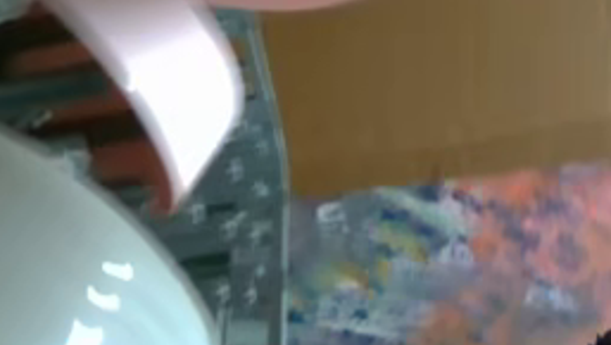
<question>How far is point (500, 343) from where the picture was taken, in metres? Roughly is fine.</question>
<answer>I'd estimate 1.01 metres.</answer>
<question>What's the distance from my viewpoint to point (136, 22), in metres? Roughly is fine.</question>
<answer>Somewhere near 0.26 metres.</answer>
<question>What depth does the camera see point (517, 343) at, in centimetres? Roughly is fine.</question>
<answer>Roughly 101 centimetres.</answer>
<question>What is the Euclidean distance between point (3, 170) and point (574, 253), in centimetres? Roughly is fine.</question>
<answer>roughly 86 centimetres</answer>
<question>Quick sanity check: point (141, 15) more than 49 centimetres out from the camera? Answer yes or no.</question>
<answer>no</answer>
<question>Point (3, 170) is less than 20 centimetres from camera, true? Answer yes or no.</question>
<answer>yes</answer>
